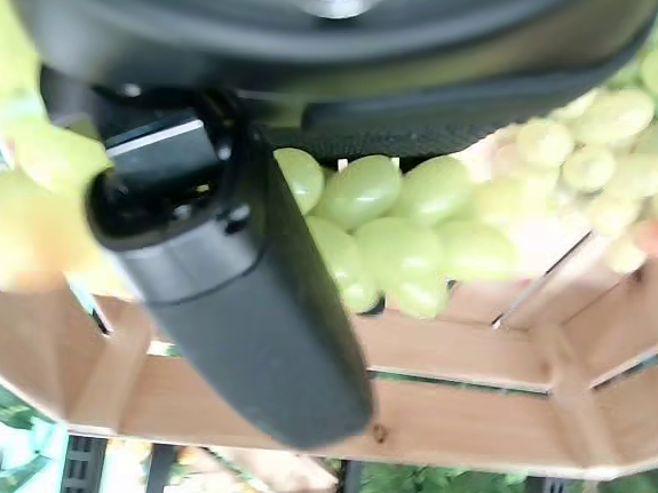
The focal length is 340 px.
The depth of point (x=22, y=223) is 67mm.
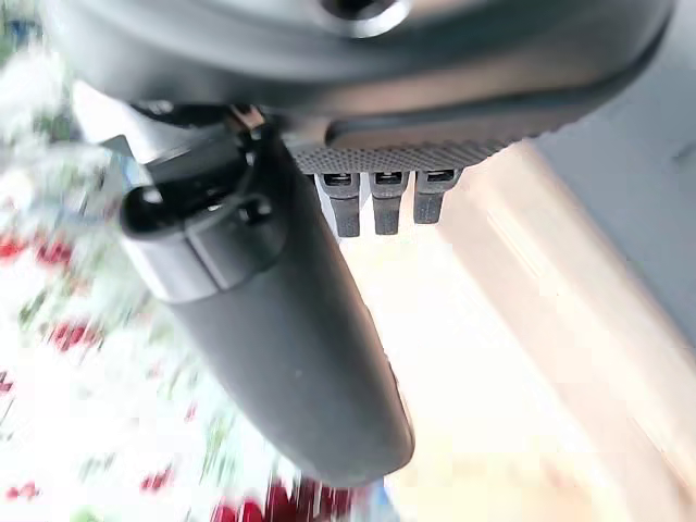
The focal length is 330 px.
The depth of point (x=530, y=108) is 53mm.
